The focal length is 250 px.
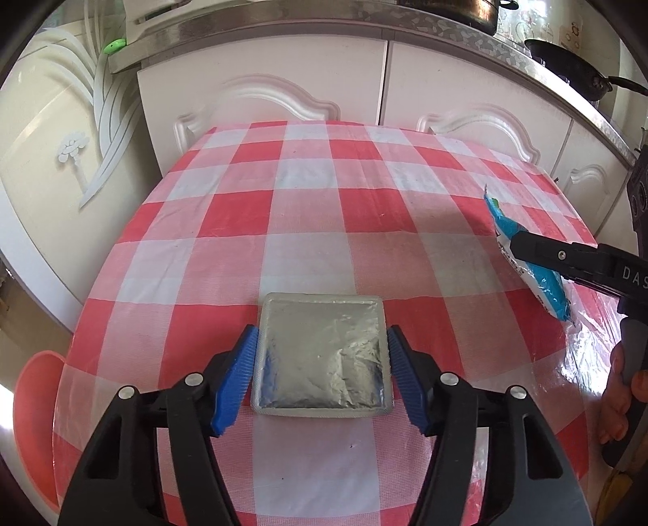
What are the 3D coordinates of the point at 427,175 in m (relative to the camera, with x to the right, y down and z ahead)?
(0.108, -0.097, 0.234)

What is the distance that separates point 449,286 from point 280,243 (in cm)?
11.4

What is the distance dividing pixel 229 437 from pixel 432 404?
0.09 metres

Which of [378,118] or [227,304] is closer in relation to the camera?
[227,304]

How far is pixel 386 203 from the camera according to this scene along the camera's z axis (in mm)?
196

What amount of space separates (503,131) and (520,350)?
15.43 inches

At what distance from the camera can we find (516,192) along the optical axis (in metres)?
0.24

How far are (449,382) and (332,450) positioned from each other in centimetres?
5.9

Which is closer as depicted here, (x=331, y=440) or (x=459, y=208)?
(x=331, y=440)

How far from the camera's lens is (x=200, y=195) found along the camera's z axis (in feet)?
0.66

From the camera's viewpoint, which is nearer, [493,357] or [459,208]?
[493,357]

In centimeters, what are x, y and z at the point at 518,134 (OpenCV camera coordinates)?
(34.7, -24.1, 29.8)

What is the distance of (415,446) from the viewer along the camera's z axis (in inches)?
3.41

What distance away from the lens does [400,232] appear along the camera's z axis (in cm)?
17.4

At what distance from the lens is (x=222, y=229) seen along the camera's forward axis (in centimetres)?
17.2

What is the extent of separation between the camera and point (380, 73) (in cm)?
26.4

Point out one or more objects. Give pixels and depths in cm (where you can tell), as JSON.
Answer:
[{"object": "red plastic stool", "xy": [35, 417]}, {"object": "blue packet", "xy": [548, 287]}, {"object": "square silver foil packet", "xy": [322, 356], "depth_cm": 10.8}, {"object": "red-and-white checked tablecloth", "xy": [308, 211], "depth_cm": 18.6}]

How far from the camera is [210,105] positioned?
0.964 feet
